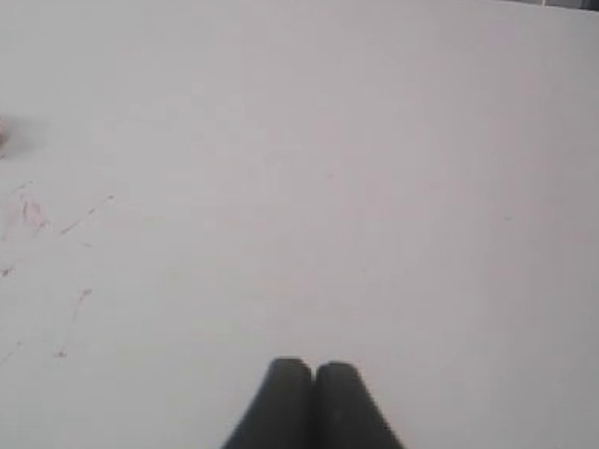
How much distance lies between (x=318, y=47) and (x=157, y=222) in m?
0.219

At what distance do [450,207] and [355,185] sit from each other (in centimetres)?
5.2

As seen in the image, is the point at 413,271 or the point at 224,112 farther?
the point at 224,112

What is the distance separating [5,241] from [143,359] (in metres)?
0.099

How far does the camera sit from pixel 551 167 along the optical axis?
0.446 metres

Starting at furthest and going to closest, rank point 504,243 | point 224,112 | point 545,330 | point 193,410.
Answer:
1. point 224,112
2. point 504,243
3. point 545,330
4. point 193,410

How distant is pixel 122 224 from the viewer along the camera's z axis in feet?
1.237

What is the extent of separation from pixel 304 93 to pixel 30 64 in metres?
0.173

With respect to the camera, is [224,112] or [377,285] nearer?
[377,285]

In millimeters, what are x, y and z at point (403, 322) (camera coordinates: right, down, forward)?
(46, 44, 341)

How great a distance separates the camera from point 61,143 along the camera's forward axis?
424mm

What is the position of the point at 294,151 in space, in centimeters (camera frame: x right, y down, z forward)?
(-0.3, -4.2, 43.7)

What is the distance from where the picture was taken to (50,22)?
1.753ft

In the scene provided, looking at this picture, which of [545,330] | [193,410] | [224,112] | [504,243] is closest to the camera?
[193,410]

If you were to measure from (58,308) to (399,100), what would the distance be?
0.847 feet

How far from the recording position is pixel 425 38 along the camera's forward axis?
56.5 cm

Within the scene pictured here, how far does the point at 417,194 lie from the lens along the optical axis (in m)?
0.415

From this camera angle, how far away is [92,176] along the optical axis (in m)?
0.404

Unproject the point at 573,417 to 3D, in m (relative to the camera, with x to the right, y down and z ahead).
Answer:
(0.110, 0.077, 0.308)

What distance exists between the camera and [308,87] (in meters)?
0.494

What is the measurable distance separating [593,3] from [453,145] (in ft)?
1.575

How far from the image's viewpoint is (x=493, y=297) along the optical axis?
358 mm

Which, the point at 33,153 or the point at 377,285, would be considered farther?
the point at 33,153
